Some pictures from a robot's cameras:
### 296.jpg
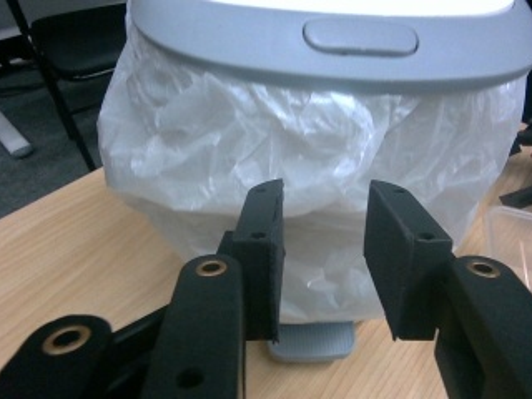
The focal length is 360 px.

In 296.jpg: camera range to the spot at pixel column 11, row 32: 1.47 m
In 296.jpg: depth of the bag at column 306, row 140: 0.12 m
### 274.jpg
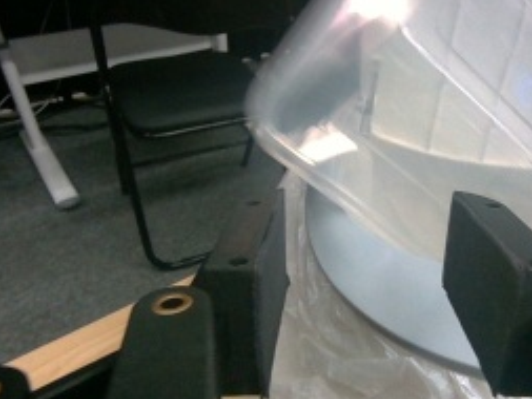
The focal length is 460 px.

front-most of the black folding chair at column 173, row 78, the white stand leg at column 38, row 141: the black folding chair
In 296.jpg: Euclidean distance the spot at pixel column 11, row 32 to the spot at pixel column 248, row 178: 1.78 m
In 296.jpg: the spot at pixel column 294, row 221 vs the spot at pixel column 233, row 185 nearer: the spot at pixel column 233, row 185
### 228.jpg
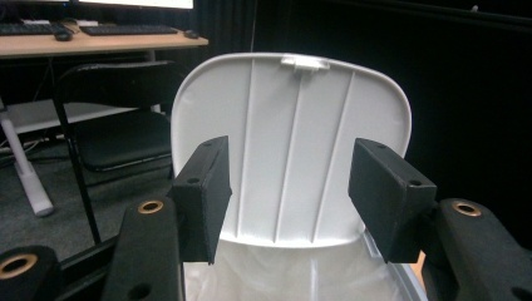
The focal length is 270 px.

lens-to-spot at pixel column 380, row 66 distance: 1.12 m
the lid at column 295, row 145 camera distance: 0.20 m
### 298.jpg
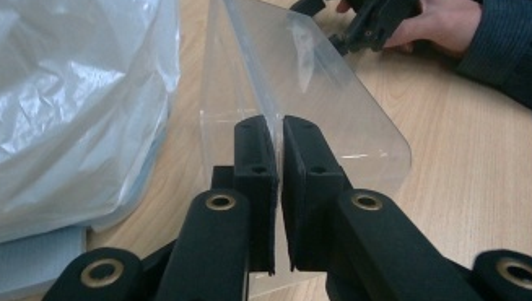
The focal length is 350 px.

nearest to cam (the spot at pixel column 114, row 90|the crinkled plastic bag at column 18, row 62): the crinkled plastic bag at column 18, row 62
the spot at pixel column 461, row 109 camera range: 0.34 m
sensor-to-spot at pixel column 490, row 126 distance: 0.34 m
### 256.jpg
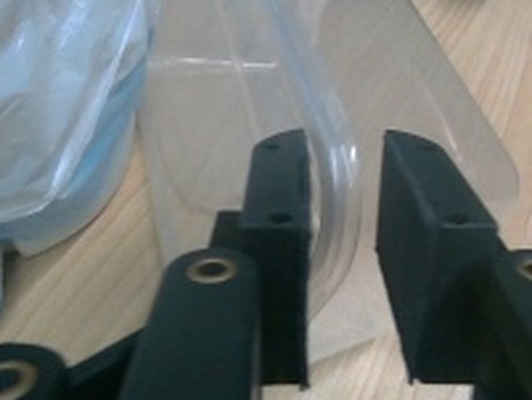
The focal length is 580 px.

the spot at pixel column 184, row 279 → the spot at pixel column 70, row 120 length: 0.08 m
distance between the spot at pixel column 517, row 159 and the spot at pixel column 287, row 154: 0.17 m
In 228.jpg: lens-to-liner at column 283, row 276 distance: 0.30 m
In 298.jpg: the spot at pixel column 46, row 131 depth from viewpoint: 0.11 m
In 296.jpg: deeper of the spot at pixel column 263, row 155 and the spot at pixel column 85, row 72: the spot at pixel column 85, row 72
